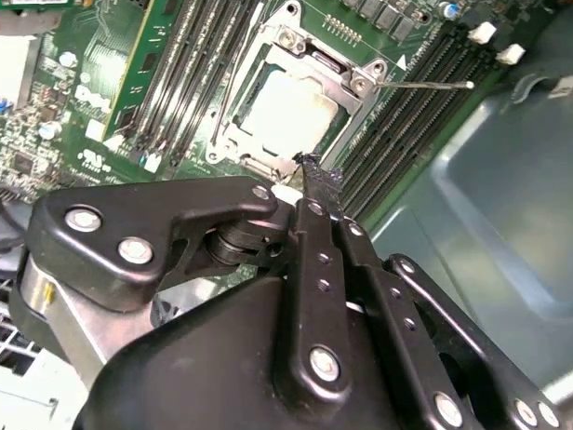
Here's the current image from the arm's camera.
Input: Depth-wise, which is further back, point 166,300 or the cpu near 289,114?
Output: point 166,300
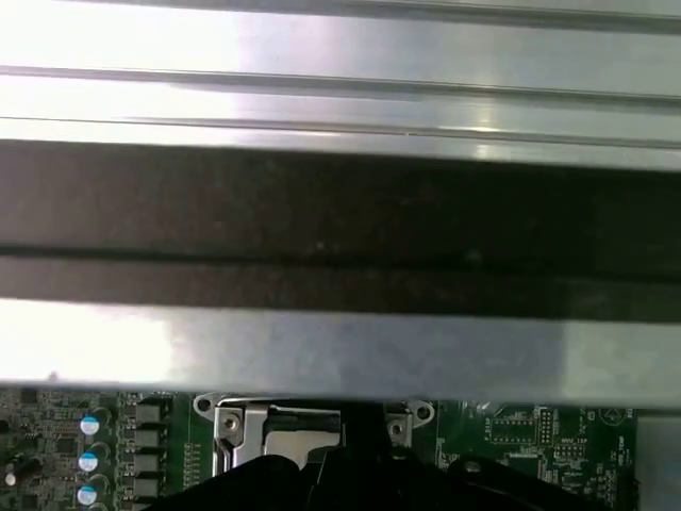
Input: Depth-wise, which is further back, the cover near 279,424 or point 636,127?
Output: point 636,127
